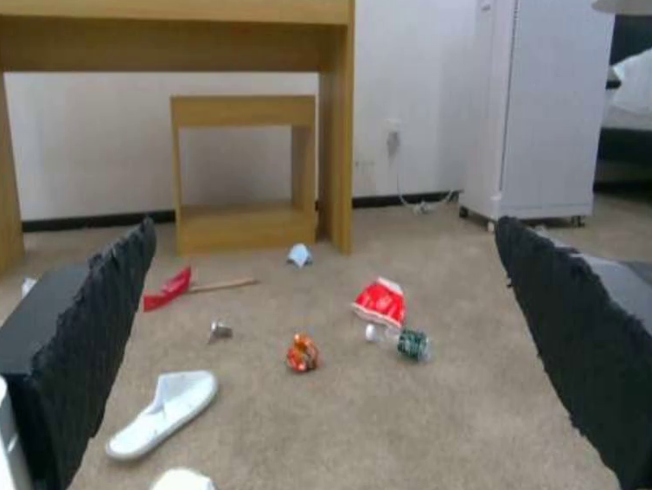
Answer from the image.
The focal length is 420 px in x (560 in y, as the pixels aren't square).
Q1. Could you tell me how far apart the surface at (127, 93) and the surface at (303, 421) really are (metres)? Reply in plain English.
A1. It comes to 1.63 m.

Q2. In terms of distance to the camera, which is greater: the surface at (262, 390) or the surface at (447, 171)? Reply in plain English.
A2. The farther one is the surface at (447, 171).

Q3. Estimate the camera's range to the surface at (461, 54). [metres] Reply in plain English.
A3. About 2.44 m from the camera.

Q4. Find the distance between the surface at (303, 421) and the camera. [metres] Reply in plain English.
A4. Maybe 0.86 m.

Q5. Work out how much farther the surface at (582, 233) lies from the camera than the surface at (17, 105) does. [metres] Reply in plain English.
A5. Estimated 0.27 m.

